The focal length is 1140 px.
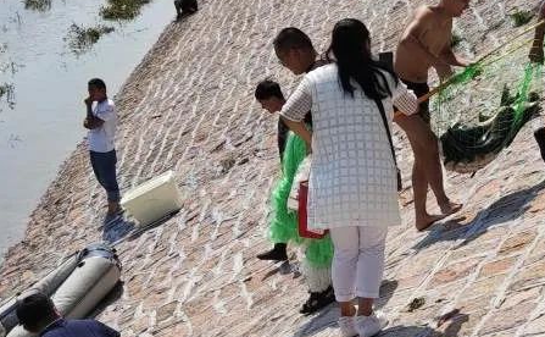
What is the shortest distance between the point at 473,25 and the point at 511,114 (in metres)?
5.92

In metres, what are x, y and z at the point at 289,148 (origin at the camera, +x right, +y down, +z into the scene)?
(0.10, -0.12, 6.79)

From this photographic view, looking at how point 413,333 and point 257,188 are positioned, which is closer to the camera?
point 413,333

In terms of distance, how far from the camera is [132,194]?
12.0m

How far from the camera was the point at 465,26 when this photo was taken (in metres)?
13.1

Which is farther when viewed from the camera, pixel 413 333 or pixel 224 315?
pixel 224 315

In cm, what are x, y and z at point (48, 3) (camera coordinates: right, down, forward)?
(-544, -400, 2849)

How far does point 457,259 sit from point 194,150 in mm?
7951

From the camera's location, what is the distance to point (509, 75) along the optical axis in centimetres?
781

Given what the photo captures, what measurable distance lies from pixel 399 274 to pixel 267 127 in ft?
22.0

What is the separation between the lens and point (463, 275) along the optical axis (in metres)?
6.01

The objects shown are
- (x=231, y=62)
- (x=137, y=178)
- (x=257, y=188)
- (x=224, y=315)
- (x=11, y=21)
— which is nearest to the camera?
(x=224, y=315)

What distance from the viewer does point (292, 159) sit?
6750mm

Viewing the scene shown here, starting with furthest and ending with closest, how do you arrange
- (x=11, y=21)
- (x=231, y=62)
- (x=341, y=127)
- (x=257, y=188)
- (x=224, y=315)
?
(x=11, y=21) → (x=231, y=62) → (x=257, y=188) → (x=224, y=315) → (x=341, y=127)

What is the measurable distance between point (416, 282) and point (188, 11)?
18618 millimetres

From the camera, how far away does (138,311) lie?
9.73 metres

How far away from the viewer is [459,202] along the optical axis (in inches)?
311

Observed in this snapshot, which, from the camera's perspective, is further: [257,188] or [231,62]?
[231,62]

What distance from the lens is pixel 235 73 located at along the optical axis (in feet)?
55.1

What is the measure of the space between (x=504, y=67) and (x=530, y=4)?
4.94 m

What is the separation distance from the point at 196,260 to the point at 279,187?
3294 mm

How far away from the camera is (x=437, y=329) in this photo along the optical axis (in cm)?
538

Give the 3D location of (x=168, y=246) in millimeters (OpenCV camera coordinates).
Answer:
(-994, 747, 11063)
